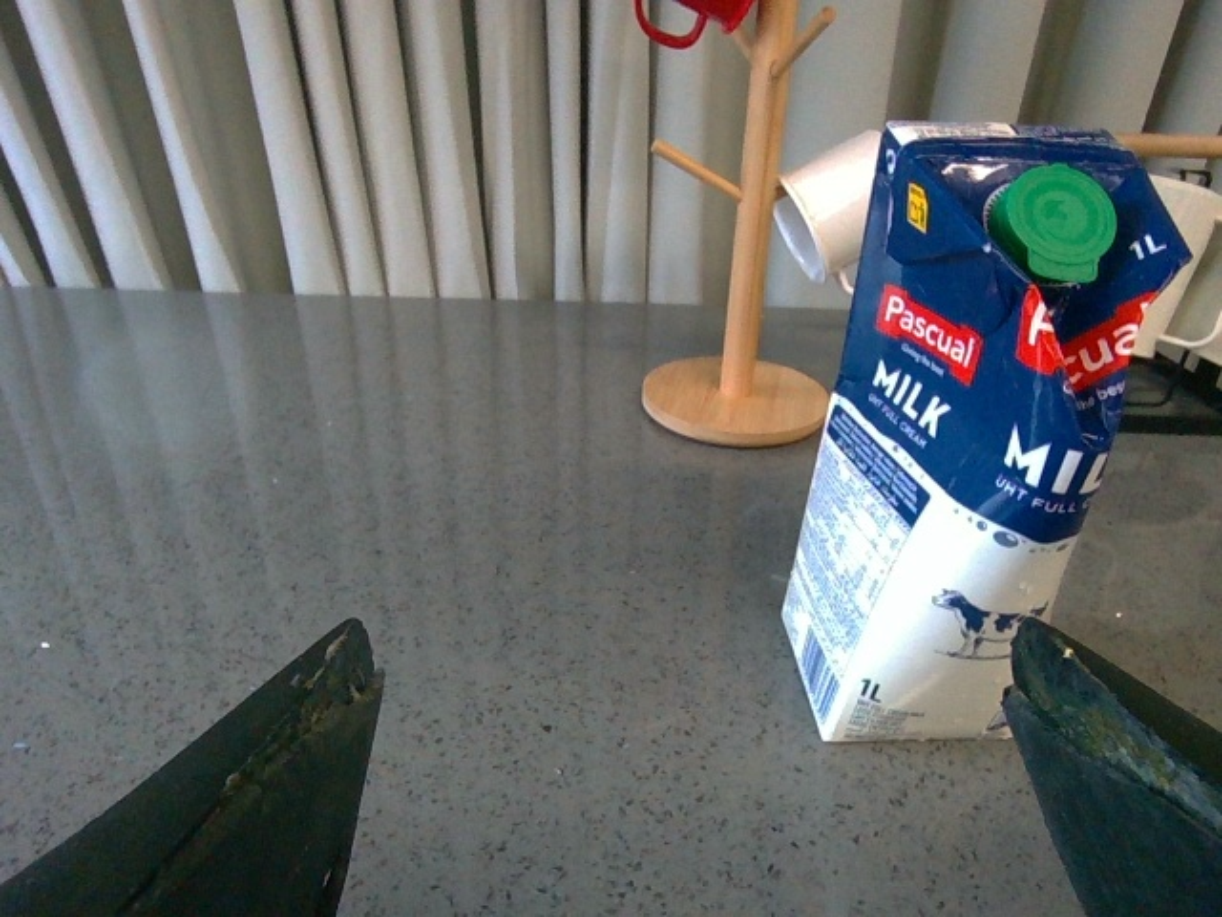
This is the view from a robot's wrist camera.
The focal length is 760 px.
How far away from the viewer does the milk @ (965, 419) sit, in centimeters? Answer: About 21.7 cm from the camera.
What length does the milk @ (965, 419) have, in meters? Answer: Best guess, 0.205 m.
